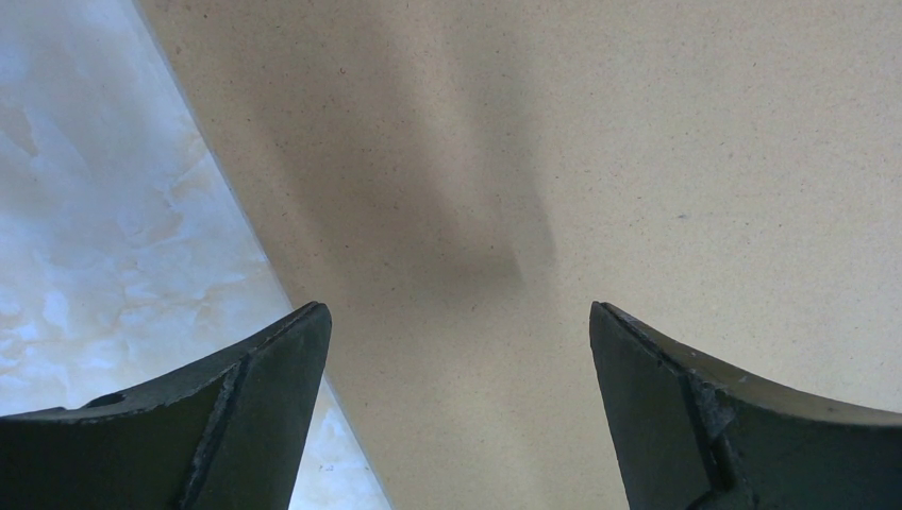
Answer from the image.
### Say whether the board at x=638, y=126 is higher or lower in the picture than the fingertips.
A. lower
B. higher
B.

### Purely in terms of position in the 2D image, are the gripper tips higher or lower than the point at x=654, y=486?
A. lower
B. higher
B.

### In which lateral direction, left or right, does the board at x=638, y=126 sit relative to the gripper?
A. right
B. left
A.

